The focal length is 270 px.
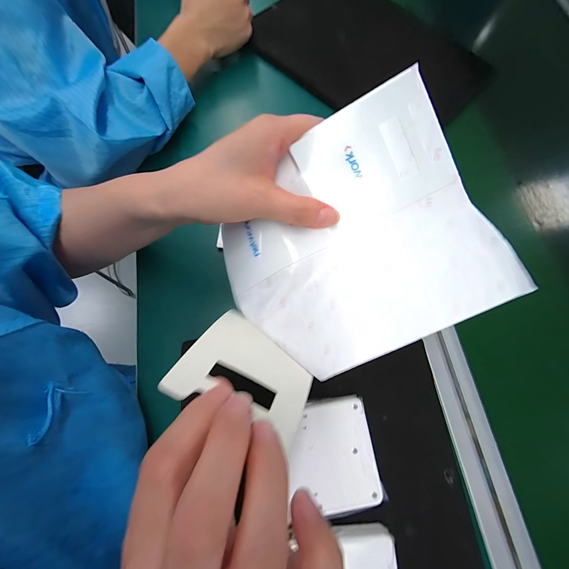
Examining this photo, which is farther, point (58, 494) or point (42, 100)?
point (42, 100)

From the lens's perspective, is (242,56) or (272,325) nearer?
(272,325)

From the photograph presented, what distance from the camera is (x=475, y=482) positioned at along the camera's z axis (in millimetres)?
271

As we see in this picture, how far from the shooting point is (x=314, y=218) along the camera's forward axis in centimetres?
18.8

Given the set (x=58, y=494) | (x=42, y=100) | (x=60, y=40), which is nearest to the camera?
(x=58, y=494)

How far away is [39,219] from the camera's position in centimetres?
22.2

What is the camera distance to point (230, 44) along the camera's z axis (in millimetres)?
378

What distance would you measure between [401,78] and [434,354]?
0.873ft

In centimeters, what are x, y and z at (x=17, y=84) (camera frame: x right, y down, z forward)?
(-24.7, -18.5, 25.0)

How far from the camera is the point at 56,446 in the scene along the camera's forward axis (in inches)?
6.72

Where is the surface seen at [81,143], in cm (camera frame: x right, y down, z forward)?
(-21.0, -14.5, 27.9)

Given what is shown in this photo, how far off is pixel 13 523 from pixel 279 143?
0.841ft

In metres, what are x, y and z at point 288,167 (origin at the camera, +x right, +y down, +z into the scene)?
(0.003, -0.082, 0.190)

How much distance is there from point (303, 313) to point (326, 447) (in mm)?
130

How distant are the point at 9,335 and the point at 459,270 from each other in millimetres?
268

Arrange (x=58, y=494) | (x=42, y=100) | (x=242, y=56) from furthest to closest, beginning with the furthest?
(x=242, y=56)
(x=42, y=100)
(x=58, y=494)

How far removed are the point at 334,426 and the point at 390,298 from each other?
0.134 m

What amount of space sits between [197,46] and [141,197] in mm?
298

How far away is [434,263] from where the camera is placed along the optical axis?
176 millimetres

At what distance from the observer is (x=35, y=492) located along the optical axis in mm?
154

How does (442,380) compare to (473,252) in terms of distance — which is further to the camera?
(442,380)

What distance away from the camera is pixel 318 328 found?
182 mm

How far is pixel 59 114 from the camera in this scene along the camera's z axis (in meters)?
0.257
